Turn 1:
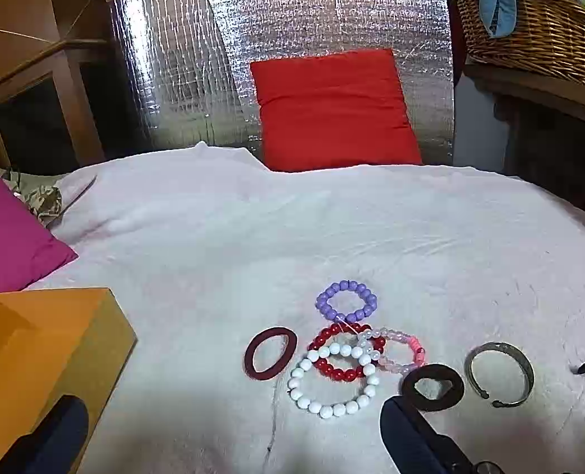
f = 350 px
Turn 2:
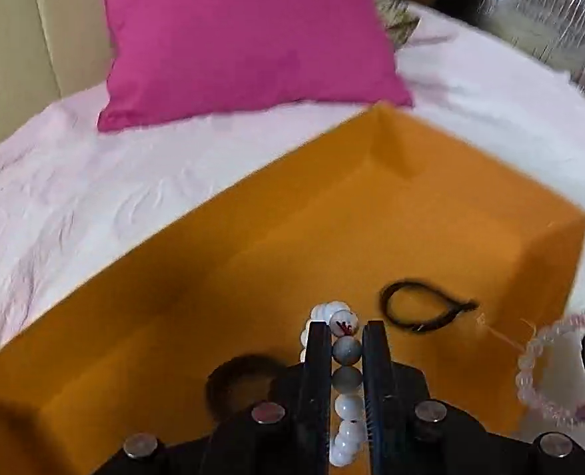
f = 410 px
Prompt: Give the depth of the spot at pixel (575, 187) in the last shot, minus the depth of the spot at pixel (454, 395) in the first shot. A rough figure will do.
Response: 21 cm

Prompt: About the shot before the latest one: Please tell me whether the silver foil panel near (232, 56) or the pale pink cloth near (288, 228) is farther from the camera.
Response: The silver foil panel

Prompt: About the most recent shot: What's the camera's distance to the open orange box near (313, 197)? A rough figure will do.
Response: 32 cm

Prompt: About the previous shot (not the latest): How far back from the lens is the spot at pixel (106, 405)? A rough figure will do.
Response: 23 cm

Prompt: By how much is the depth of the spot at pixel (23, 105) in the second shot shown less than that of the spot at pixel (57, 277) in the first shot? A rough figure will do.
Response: 9 cm

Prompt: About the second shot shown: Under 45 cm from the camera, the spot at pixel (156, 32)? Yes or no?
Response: Yes

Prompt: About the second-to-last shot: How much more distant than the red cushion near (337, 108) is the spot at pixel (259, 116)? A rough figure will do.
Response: 17 cm

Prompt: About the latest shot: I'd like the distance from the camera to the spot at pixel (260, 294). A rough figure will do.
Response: 26 cm

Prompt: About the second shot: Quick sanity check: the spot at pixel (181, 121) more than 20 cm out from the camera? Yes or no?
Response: Yes

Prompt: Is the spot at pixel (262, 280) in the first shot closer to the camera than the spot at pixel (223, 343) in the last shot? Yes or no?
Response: No

